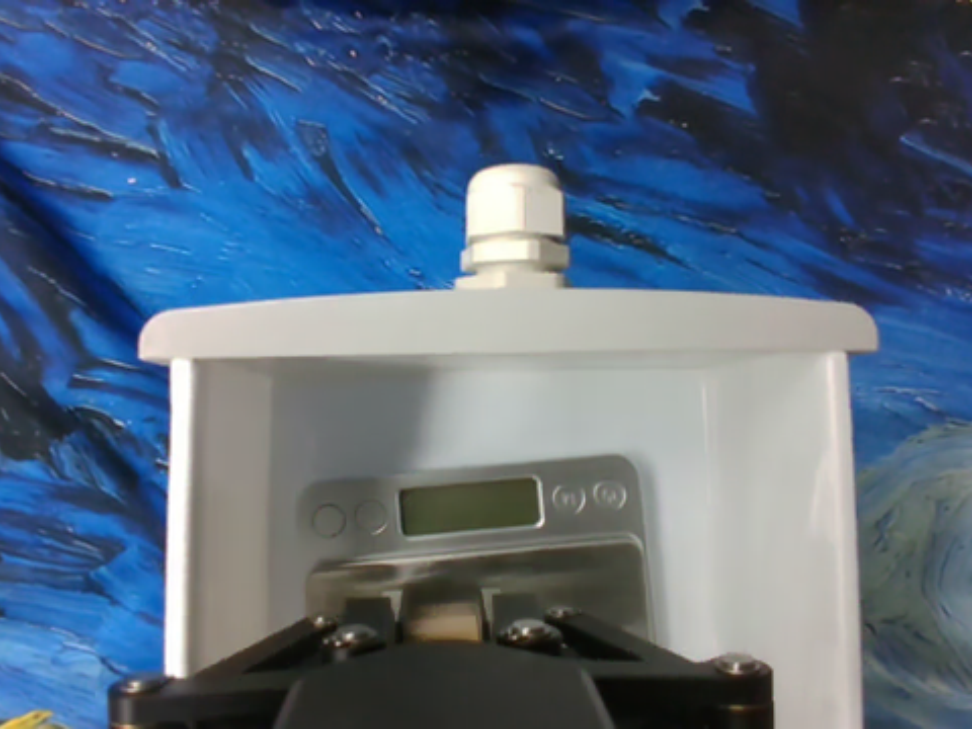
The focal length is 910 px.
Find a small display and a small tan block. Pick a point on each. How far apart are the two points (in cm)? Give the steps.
Small display: pixel (472, 505), depth ≈ 27.8 cm
Small tan block: pixel (442, 616), depth ≈ 26.7 cm
Offset in the image plane ≈ 3.2 cm
Depth offset = 27.8 − 26.7 = 1.1 cm
Distance = √(offset in the image plane² + depth offset²) = √(3.2² + 1.1²) = 3.4 cm
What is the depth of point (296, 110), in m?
0.398
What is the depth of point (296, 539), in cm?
27.7
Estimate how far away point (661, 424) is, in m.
0.287
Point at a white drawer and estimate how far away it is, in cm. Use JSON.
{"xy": [501, 322], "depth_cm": 20.8}
